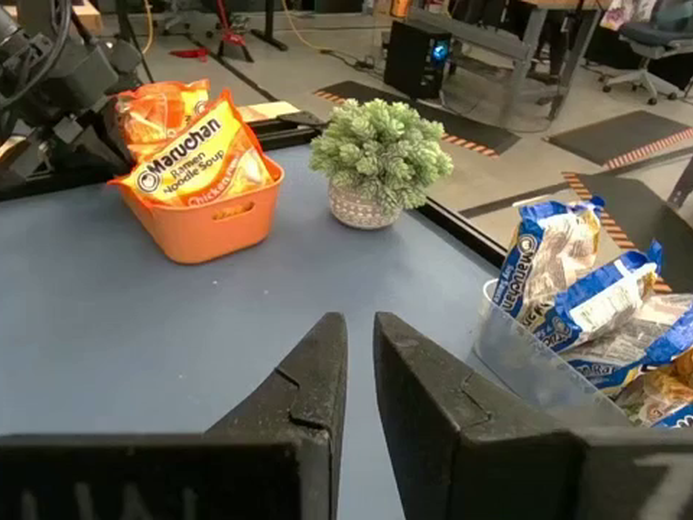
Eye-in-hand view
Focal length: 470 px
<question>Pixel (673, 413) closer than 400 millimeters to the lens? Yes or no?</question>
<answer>yes</answer>
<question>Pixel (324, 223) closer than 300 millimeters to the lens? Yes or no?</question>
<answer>no</answer>
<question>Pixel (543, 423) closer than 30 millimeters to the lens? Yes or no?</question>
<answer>no</answer>
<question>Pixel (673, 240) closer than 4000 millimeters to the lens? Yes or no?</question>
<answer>yes</answer>
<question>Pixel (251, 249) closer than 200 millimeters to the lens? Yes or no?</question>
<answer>no</answer>
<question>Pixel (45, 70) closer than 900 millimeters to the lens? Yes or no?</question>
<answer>yes</answer>
